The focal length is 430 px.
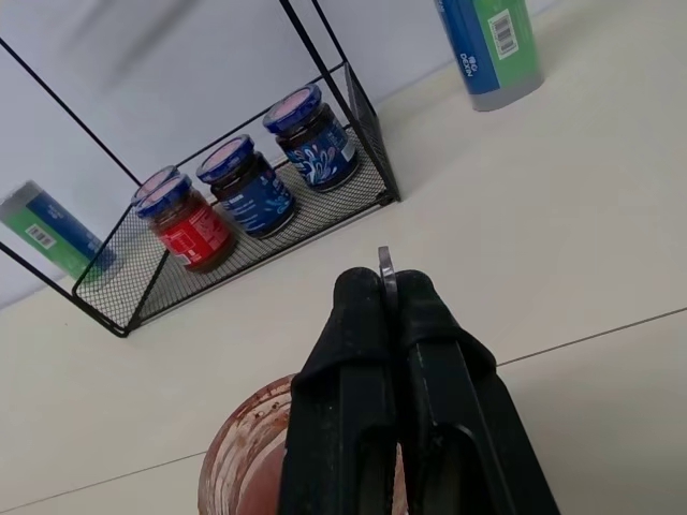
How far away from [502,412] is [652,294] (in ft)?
0.495

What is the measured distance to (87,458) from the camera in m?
0.292

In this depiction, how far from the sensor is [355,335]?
0.068m

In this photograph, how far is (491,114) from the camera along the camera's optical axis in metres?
0.341

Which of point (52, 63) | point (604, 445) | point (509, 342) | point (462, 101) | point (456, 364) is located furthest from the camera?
point (52, 63)

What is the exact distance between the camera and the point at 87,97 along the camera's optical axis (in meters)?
0.493

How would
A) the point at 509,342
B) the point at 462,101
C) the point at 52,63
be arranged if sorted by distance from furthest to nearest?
the point at 52,63, the point at 462,101, the point at 509,342

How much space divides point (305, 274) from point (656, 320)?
0.697 feet

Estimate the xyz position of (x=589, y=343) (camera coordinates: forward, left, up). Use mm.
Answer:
(169, -101, -34)

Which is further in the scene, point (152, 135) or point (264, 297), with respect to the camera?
point (152, 135)

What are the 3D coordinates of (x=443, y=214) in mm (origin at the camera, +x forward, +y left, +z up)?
(280, -69, 29)

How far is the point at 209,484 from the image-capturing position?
0.400 feet

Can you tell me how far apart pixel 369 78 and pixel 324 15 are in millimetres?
79

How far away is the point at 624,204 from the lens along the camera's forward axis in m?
0.209

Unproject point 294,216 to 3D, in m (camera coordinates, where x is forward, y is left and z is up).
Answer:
(0.393, 0.041, 0.039)

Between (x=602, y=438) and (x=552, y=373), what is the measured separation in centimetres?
2.9

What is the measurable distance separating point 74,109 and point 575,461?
591 millimetres

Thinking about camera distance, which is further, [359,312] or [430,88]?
[430,88]

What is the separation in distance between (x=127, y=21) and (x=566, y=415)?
0.521m

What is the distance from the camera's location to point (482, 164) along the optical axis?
0.972ft

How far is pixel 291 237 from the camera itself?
14.11 inches

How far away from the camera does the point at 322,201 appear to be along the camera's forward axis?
385 millimetres

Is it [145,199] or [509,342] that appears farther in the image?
[145,199]
